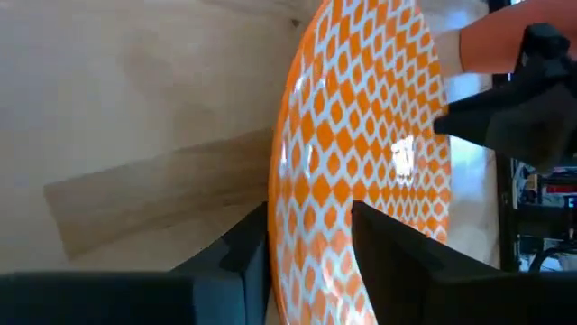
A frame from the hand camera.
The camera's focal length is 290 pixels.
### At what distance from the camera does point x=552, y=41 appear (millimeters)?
213 mm

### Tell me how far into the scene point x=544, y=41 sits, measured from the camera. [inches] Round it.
8 in

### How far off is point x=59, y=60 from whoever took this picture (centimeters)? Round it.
7 cm

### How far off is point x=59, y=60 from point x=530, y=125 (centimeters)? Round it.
25 cm

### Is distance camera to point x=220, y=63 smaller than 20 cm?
yes

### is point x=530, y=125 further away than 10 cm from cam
yes

